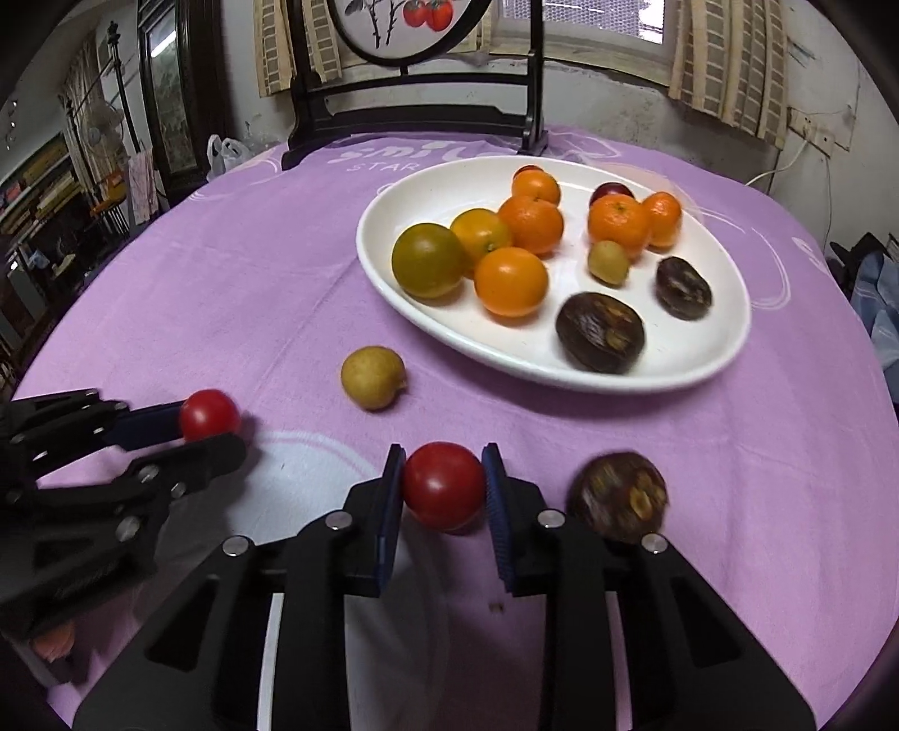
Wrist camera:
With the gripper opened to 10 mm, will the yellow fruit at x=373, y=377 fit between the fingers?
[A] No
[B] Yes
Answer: [A]
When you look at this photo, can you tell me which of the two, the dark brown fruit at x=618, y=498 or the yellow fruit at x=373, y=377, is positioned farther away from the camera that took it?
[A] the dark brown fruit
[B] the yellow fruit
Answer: [B]
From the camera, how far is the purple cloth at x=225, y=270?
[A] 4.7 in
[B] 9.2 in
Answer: [B]
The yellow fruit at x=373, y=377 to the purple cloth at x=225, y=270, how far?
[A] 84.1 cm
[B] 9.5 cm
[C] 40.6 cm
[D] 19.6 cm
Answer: [D]
